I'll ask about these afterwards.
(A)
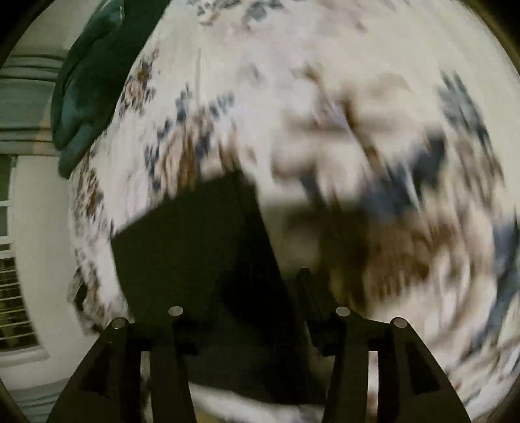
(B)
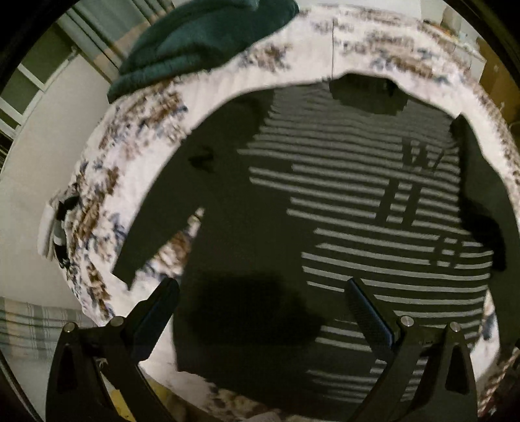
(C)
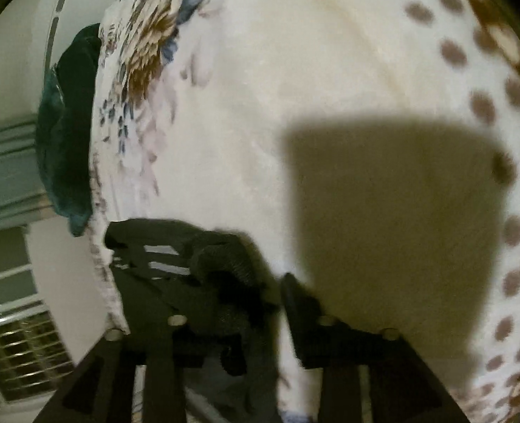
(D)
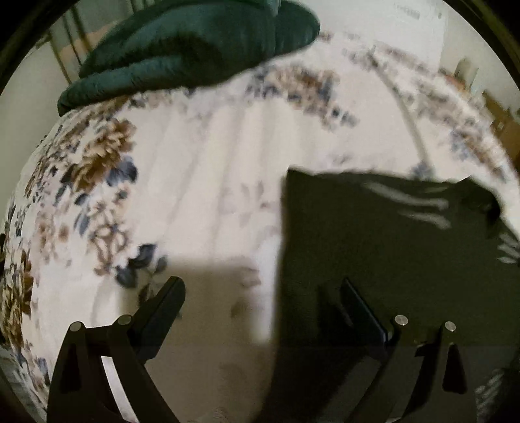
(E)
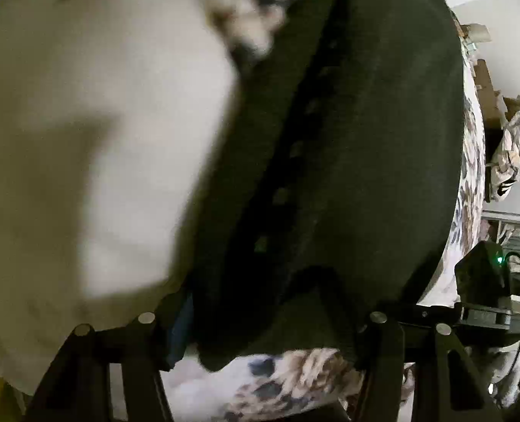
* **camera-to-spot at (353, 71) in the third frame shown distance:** 2.9 in
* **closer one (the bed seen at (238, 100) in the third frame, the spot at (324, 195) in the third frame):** The spot at (324, 195) in the third frame
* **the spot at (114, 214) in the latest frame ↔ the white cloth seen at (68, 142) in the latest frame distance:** 1.2 in
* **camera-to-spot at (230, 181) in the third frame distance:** 5.2 in
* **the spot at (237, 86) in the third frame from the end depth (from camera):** 4.5 in
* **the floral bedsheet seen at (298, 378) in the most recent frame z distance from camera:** 5.3 in
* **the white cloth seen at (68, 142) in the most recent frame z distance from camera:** 2.2 in
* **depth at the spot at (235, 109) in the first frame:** 7.7 in
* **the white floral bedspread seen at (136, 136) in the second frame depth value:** 19.1 in
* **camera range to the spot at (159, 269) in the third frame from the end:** 7.9 in
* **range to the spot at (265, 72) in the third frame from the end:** 4.0 in
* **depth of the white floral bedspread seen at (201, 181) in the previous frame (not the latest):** 8.0 in
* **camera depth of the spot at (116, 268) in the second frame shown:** 14.0 in
